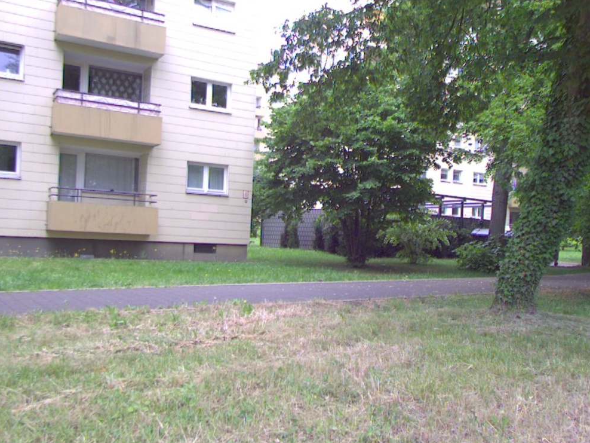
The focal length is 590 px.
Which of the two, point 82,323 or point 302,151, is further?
point 302,151

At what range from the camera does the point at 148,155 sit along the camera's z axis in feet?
60.2

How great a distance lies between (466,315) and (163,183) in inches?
481

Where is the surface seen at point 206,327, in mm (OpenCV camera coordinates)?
(-1052, 1216, 7028)

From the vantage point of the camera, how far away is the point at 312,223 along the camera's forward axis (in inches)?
1020

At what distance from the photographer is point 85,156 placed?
18404 millimetres

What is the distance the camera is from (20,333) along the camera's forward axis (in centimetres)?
600

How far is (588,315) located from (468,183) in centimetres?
3910

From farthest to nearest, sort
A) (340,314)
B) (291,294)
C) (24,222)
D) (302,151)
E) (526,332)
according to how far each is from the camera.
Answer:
(302,151), (24,222), (291,294), (340,314), (526,332)

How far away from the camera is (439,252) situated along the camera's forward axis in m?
26.7

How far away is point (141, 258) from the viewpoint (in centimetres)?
1756

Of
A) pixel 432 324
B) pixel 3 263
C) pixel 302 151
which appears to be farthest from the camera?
pixel 302 151

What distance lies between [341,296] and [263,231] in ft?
66.5

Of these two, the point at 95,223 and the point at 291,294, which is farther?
the point at 95,223

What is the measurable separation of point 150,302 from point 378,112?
10.8 m

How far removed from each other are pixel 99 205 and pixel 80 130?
2.10 meters

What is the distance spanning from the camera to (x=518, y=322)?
8.00 meters

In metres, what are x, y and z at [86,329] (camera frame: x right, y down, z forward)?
(-2.25, 1.12, 6.32)

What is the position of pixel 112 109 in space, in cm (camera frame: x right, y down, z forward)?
(-527, -312, 1712)

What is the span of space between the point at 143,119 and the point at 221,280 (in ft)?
24.2

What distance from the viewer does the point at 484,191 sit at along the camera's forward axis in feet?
156

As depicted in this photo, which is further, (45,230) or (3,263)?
(45,230)

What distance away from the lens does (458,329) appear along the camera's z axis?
7070 millimetres
